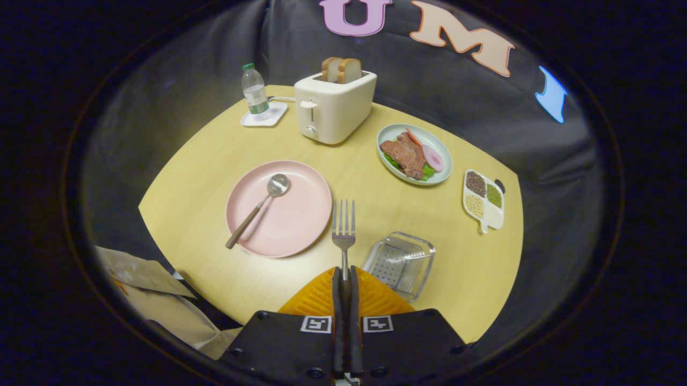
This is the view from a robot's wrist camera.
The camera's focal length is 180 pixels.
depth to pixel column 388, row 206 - 34.4 cm
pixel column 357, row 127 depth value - 44.3 cm
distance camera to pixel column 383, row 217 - 33.3 cm
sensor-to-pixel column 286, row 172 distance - 35.2 cm
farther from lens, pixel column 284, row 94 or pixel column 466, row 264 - pixel column 284, row 94
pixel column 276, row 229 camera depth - 30.1 cm
